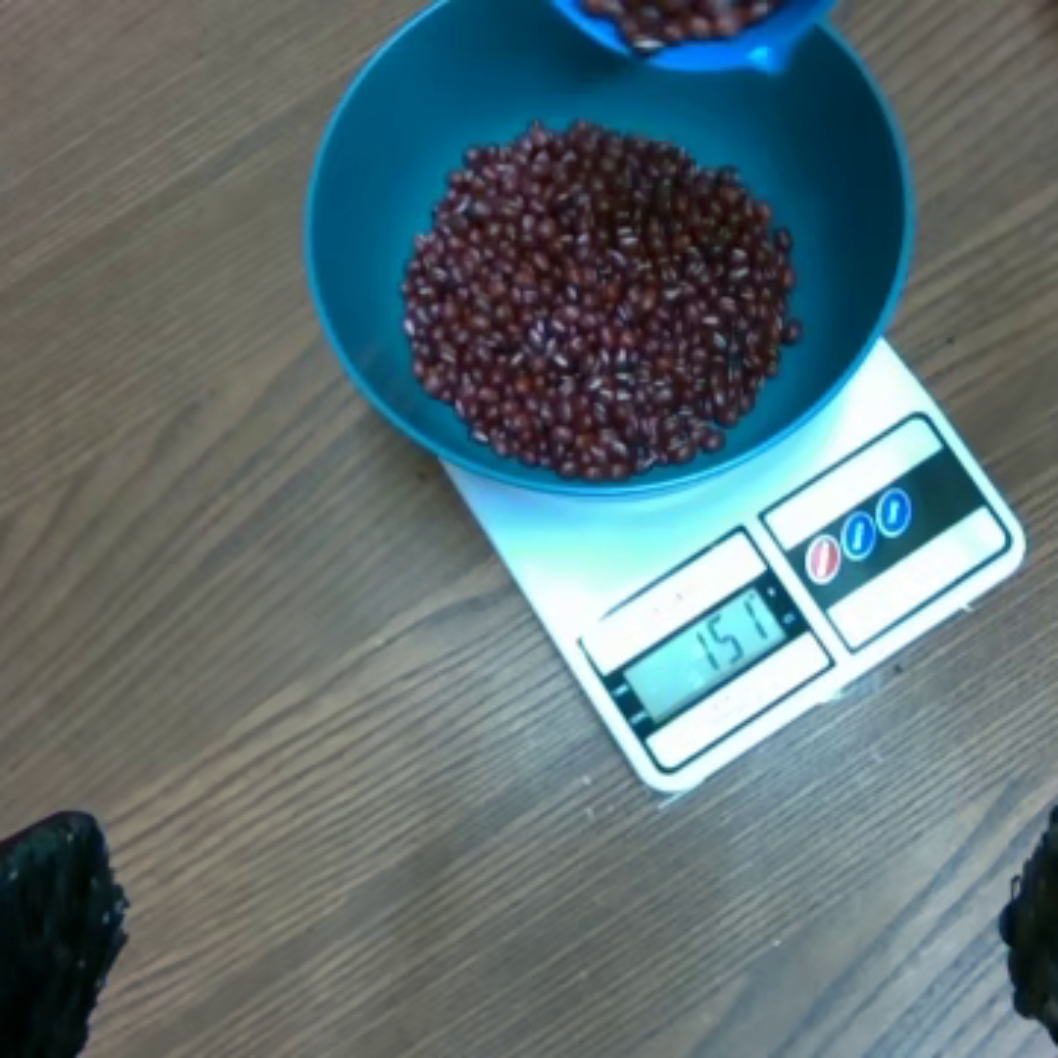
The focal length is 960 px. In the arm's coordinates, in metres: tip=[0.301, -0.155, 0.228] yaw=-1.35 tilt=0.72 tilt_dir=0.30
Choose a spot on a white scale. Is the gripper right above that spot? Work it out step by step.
White scale: at (727, 592)
Spot straight below the gripper: (628, 814)
Error right in the picture: about 0.034 m
Error up in the picture: about 0.072 m
Picture right, in the arm's axes = (cos(yaw), sin(yaw)) = (cos(-1.35), sin(-1.35)) = (0.219, -0.976)
Picture up, in the arm's axes = (-sin(yaw), cos(yaw)) = (0.976, 0.219)
Move = error right * picture right + error up * picture up = 0.034 * (0.219, -0.976) + 0.072 * (0.976, 0.219) = (0.078, -0.017) m
New position = tip + move = (0.301, -0.155) + (0.078, -0.017) = (0.379, -0.172) m
Distance to move = sqrt(0.078^2 + (-0.017)^2) = 0.080 m
Lined up (within 0.02 m)? 0.080 >= 0.02, so no
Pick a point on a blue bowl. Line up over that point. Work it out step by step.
Blue bowl: at (483, 69)
Spot straight below the gripper: (628, 814)
Error right in the picture: about -0.042 m
Error up in the picture: about 0.228 m
Picture right, in the arm's axes = (cos(yaw), sin(yaw)) = (cos(-1.35), sin(-1.35)) = (0.219, -0.976)
Picture up, in the arm's axes = (-sin(yaw), cos(yaw)) = (0.976, 0.219)
Move = error right * picture right + error up * picture up = -0.042 * (0.219, -0.976) + 0.228 * (0.976, 0.219) = (0.213, 0.091) m
New position = tip + move = (0.301, -0.155) + (0.213, 0.091) = (0.514, -0.064) m
Distance to move = sqrt(0.213^2 + 0.091^2) = 0.232 m
Lined up to begin with (within 0.02 m)? 0.232 >= 0.02, so no
